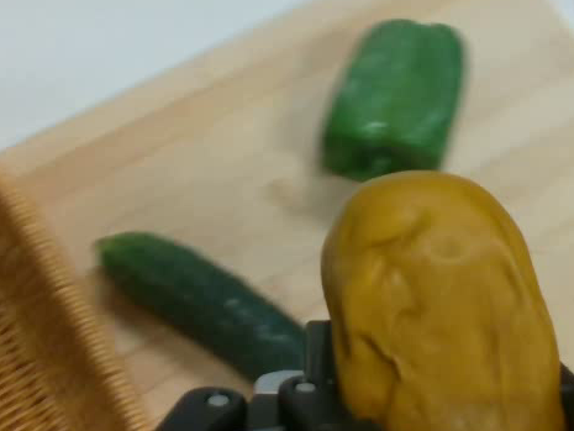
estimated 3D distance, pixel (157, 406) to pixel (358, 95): 7.5 inches
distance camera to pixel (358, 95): 14.9 inches
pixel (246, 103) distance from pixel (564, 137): 7.2 inches
